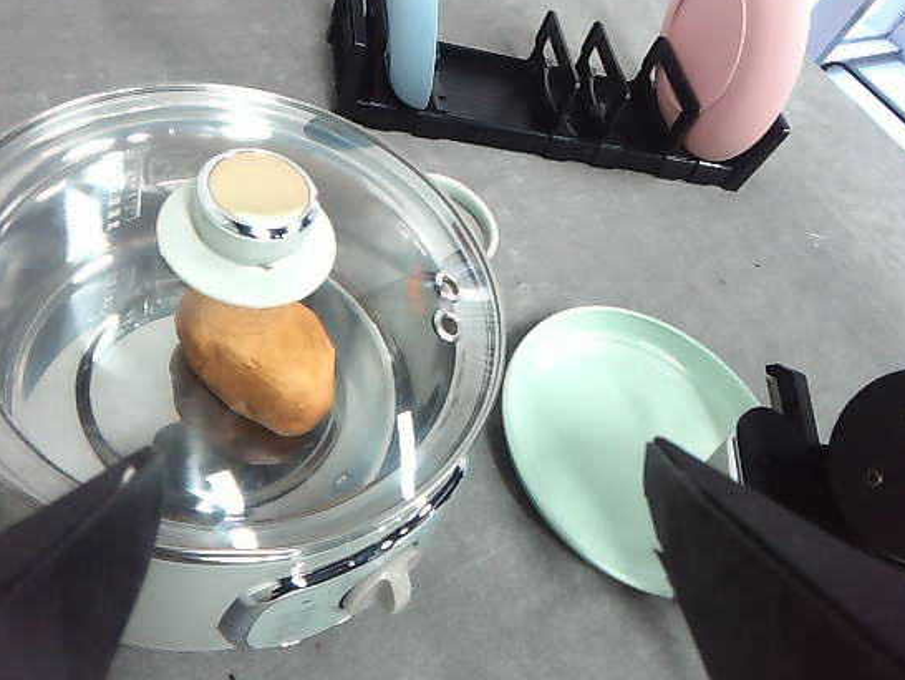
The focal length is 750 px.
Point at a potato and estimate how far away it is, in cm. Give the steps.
Position in the image: (267, 360)
Opposite edges: (184, 356), (334, 375)
Size in pixels = √((334 - 184)² + (375 - 356)²) = 151 px
Physical size ≈ 7.4 cm
Distance from the camera = focal length · physical size / size in pixels = 750 · 7.4 / 151 = 36.8 cm
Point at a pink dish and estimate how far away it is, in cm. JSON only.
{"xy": [738, 15], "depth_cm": 61.1}
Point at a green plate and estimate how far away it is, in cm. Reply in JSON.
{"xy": [602, 380], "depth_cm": 54.7}
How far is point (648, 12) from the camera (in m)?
0.92
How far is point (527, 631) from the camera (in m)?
0.42
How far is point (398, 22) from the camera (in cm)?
54.2
